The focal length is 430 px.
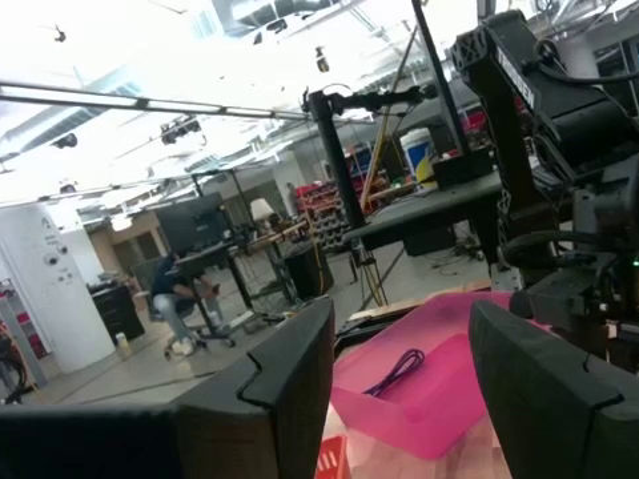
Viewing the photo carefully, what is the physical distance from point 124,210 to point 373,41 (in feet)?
11.456

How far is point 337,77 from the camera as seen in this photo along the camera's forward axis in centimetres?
488.6

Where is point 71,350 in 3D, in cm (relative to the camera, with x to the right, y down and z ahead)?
(-259.5, 117.2, 480.0)

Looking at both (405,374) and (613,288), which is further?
(405,374)

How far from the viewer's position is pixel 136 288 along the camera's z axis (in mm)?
5364

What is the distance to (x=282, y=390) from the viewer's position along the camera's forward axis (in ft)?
0.206

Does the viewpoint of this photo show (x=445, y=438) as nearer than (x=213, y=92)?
Yes

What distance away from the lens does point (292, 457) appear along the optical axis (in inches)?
2.69

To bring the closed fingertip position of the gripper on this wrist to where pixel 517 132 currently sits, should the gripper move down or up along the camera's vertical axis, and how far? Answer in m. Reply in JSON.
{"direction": "up", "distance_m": 0.164}

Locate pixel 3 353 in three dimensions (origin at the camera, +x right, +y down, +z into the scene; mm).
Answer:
(-2047, 743, 3015)

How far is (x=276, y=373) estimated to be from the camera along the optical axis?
68 mm

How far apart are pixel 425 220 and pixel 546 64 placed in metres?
0.696

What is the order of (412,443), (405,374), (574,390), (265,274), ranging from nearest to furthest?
1. (574,390)
2. (412,443)
3. (405,374)
4. (265,274)

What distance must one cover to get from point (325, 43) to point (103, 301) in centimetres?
384.6

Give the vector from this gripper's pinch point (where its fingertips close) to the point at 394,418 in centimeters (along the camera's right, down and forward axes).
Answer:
(5.5, 16.3, 32.4)

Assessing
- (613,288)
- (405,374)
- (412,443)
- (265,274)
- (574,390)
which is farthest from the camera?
(265,274)

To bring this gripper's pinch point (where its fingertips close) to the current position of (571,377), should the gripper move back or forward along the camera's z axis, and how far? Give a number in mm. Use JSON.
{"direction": "back", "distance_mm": 45}

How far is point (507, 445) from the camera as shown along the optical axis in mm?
81

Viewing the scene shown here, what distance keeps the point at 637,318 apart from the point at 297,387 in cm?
37.9

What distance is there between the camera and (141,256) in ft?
17.659

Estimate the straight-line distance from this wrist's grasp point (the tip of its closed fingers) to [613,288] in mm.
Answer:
325

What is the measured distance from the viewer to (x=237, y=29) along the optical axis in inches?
159.26

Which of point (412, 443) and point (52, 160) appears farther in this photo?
point (52, 160)

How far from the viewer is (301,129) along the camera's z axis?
524.8cm

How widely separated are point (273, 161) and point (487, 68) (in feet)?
15.510

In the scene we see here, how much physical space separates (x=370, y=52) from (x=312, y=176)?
60.78 inches

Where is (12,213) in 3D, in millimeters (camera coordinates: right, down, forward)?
(-3067, -261, 4654)
